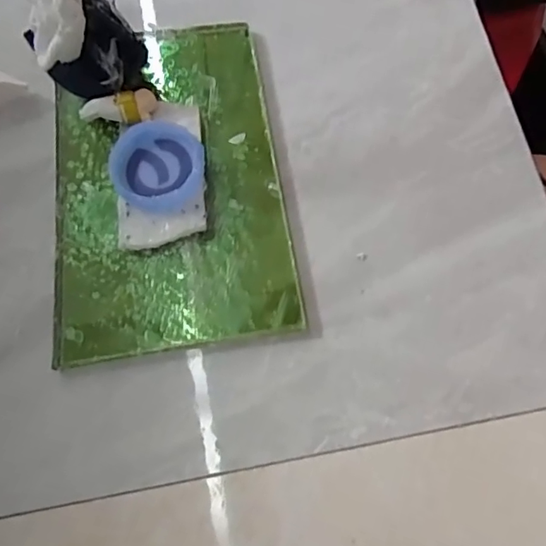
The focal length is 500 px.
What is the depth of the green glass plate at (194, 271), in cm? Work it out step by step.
Opposite edges: (177, 29), (177, 348)
Actual size ≈ 9.6 cm
Size in the image = 348 − 29 = 319 px
Distance from the camera = focal length × actual size ÷ size in the image = 500 × 9.6 ÷ 319 = 15.0 cm
